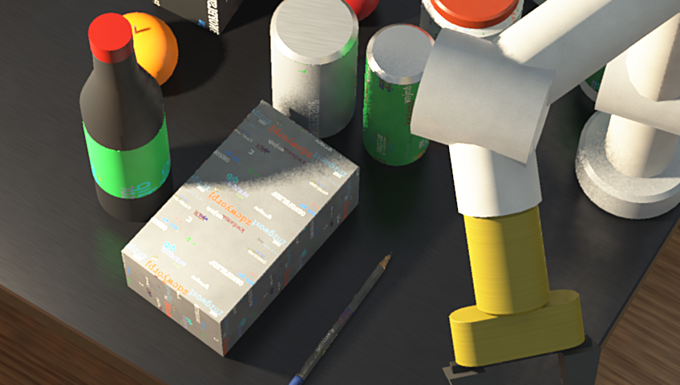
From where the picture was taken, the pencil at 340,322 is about 5.2 feet away.
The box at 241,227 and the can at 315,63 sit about 0.4 feet from each other.
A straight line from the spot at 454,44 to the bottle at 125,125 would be 1.0 feet long.
